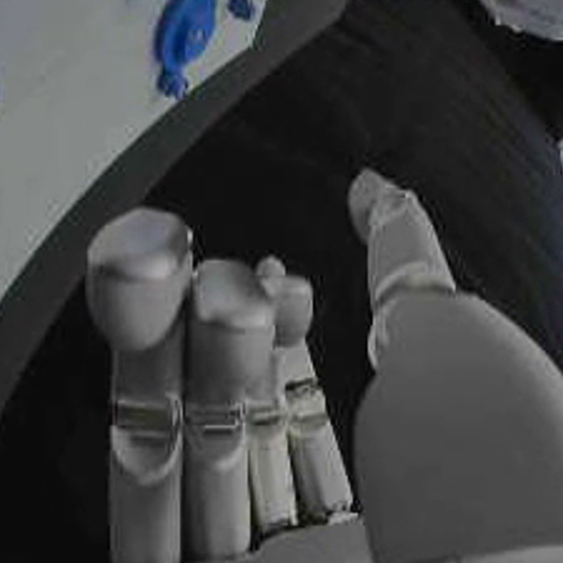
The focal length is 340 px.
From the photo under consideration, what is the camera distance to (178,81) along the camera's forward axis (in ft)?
0.86

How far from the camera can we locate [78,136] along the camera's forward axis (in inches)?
8.22

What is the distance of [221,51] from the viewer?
0.33 m

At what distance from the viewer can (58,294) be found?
30.1 centimetres

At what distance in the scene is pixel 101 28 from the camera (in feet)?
0.56

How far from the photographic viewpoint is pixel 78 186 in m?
0.24

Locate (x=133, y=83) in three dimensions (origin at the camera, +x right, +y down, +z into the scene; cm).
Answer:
(-11.4, -11.8, 23.4)

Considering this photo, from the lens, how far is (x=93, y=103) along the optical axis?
20.5 cm

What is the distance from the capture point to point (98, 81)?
0.20 metres

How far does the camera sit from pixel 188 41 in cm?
23.0
